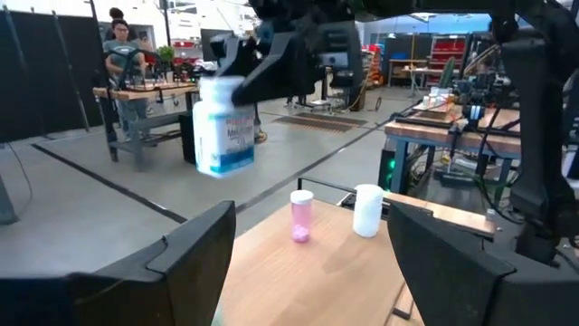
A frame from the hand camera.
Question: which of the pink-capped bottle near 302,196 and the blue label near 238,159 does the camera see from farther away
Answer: I'd go with the pink-capped bottle.

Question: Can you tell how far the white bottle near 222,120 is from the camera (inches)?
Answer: 9.9 in, roughly.

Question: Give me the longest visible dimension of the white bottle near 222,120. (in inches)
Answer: close to 3.5 in

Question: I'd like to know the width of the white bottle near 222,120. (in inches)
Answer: Looks like 2.1 in.

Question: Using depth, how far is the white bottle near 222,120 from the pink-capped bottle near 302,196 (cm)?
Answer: Just about 14.6 cm.

